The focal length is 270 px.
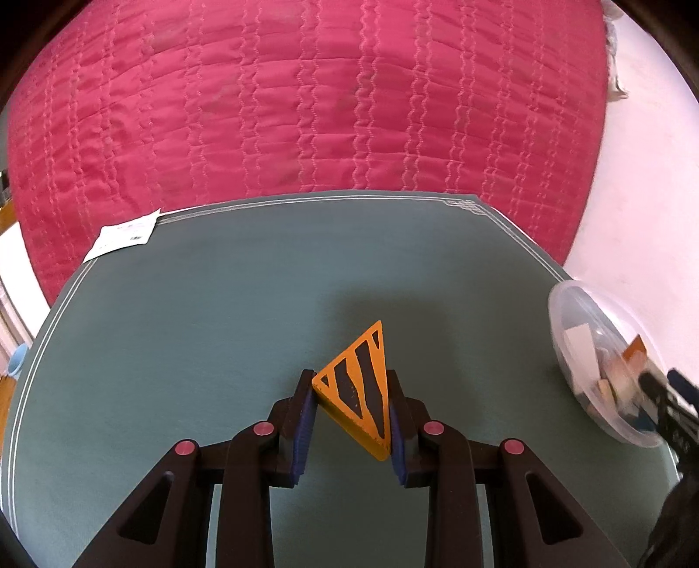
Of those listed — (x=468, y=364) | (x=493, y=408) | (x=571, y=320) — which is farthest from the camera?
(x=571, y=320)

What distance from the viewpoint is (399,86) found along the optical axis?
1.160ft

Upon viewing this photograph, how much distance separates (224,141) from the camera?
0.362m

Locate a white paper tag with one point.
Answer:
(122, 233)

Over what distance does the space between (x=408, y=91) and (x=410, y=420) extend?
20.25 inches

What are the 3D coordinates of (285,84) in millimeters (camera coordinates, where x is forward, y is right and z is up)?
(324, -109, 368)

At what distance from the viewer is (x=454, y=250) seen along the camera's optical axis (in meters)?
0.325

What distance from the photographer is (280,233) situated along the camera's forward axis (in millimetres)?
326

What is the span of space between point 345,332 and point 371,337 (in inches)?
3.98

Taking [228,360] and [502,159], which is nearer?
[228,360]

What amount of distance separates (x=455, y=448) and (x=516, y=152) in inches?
26.07

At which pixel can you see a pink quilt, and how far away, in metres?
[305,96], 0.346 metres

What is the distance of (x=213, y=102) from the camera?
0.310 metres

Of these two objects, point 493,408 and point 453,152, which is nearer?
point 493,408

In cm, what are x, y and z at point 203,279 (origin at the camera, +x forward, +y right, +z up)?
(25.2, -15.4, 2.9)

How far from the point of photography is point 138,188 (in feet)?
1.163

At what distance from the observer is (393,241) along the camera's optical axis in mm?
327

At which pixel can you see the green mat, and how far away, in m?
[196,328], 0.204 m

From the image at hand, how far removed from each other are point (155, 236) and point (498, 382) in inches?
18.48

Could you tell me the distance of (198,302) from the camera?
227 mm

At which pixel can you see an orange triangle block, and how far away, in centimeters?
(358,388), 9.8 centimeters
